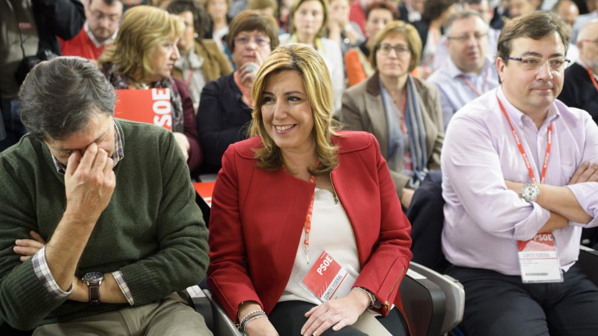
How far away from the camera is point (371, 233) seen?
2.03m

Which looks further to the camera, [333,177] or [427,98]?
[427,98]

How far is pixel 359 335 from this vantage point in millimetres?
1745

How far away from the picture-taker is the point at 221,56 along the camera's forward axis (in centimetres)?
450

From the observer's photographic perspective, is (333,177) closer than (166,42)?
Yes

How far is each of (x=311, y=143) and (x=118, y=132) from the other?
68 cm

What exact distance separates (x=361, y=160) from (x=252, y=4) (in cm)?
375

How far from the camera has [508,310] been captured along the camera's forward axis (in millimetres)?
2100

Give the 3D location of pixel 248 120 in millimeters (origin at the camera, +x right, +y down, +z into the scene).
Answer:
(-287, -271, 3215)

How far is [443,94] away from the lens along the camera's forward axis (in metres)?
4.06

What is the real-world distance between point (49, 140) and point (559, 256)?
1.93 m

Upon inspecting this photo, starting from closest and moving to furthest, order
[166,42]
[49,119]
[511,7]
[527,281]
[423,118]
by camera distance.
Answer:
[49,119]
[527,281]
[166,42]
[423,118]
[511,7]

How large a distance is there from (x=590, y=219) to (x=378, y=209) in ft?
2.84

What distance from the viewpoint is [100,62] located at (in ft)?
9.82

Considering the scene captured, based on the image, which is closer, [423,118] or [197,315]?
[197,315]

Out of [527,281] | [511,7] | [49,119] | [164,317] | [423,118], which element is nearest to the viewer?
[49,119]

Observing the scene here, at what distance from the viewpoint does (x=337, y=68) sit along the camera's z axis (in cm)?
472

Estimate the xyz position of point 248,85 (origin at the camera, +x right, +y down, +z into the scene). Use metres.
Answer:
(-0.29, -0.47, 3.24)

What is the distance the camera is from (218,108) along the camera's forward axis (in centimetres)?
325

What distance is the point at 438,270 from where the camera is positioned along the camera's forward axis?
2.50 meters

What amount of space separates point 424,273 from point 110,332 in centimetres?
116

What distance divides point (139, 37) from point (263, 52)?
80 cm

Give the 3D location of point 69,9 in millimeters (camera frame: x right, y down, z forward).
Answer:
(-1246, -860, 3066)
